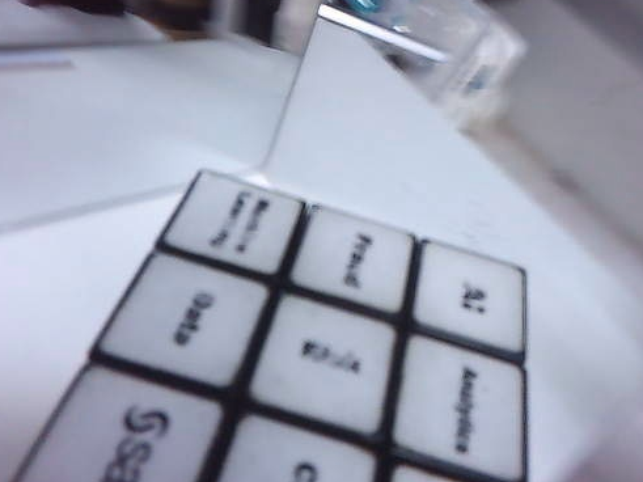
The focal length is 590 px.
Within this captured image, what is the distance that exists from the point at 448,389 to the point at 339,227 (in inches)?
1.23

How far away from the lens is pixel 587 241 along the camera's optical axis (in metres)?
0.53

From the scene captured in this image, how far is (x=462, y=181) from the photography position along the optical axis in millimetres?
375

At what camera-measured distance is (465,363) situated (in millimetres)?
82

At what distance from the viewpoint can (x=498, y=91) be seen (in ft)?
2.04

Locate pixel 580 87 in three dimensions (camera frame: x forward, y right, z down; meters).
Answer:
(0.588, 0.262, -0.156)

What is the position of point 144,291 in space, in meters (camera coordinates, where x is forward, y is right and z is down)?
(0.082, -0.024, 0.007)

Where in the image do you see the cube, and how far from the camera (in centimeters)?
(305, 366), 7.7 centimeters

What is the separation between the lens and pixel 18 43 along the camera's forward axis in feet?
0.85

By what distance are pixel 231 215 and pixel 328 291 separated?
21mm

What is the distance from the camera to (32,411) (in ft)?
0.54

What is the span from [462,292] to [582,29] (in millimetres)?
582

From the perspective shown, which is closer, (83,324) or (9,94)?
(83,324)

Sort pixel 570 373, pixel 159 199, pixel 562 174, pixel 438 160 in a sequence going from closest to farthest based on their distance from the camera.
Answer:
pixel 159 199, pixel 570 373, pixel 438 160, pixel 562 174

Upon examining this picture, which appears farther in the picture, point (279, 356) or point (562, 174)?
point (562, 174)

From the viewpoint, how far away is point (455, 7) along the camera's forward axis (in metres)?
0.54

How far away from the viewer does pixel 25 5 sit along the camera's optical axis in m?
0.28

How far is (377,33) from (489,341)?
1.409 ft
